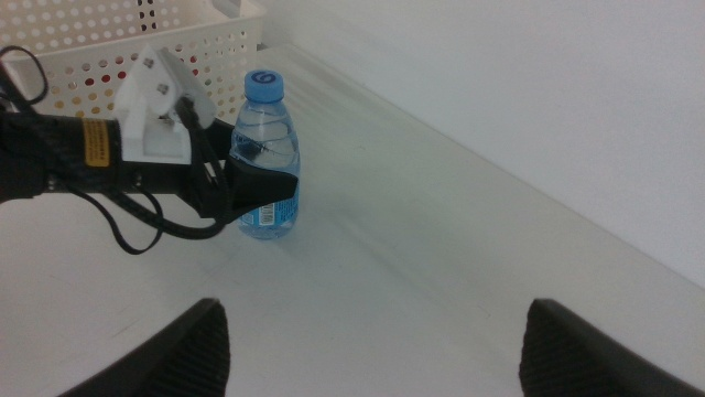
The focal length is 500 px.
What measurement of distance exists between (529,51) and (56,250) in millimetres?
521

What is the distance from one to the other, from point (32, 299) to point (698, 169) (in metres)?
0.61

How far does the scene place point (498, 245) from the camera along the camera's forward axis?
20.80 inches

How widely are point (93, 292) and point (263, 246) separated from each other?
5.97 inches

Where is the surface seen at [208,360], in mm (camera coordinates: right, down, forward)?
(-29, 33, 105)

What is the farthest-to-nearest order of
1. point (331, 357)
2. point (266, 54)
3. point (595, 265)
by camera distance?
1. point (266, 54)
2. point (595, 265)
3. point (331, 357)

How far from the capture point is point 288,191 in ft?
1.40

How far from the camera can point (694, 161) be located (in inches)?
18.88

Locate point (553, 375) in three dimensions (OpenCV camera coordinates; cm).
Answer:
(4.2, 3.5, 10.2)

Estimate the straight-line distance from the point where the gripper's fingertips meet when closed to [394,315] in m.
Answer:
0.33

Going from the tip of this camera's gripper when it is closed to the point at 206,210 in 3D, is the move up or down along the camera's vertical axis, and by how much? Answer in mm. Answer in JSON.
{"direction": "up", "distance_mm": 25}

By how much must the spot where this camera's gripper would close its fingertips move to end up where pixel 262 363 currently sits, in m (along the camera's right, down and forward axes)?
(-0.072, 0.095, 0.271)

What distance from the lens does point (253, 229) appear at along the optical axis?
48.1 cm

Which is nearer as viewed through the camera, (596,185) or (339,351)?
(339,351)

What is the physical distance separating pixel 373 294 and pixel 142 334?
19.7 cm

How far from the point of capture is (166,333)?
0.10 meters

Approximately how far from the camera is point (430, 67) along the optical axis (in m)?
0.66

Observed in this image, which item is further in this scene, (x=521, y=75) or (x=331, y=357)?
(x=521, y=75)

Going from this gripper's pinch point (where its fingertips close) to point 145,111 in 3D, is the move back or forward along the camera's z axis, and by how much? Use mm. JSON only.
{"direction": "forward", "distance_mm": 226}

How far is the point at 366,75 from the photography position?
0.76m

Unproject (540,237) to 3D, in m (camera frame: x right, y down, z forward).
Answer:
(0.213, 0.040, 0.545)

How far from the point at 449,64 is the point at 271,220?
1.071 feet

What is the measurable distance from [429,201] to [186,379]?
496 millimetres

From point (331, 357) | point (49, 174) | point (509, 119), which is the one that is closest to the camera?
point (49, 174)

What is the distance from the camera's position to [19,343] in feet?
1.24

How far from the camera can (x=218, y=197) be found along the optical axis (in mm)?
366
